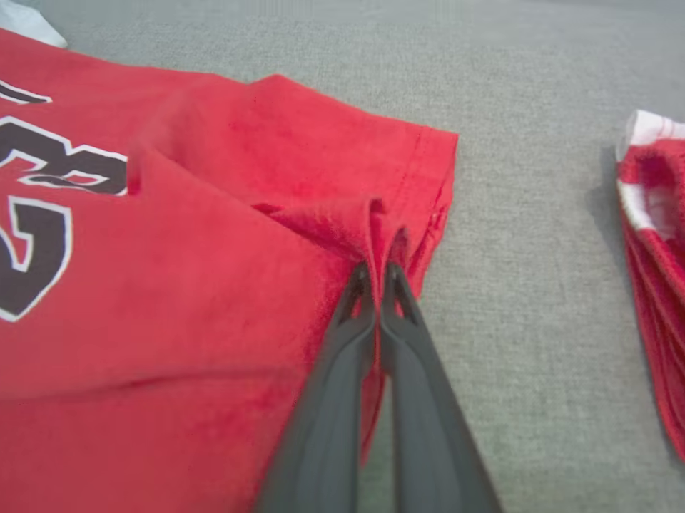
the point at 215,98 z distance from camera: 0.163 m
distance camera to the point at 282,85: 0.161 m
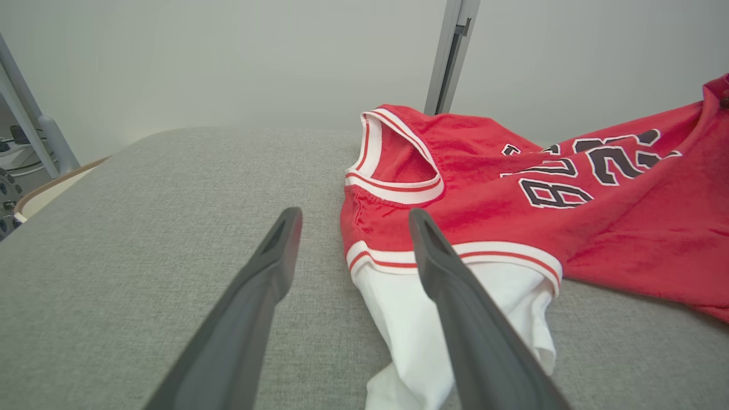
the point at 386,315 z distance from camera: 0.153 m
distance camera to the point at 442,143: 0.300 m
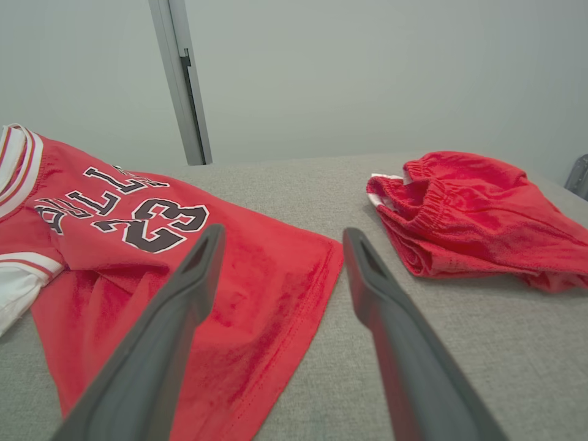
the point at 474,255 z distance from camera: 0.214 m
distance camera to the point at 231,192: 0.355 m
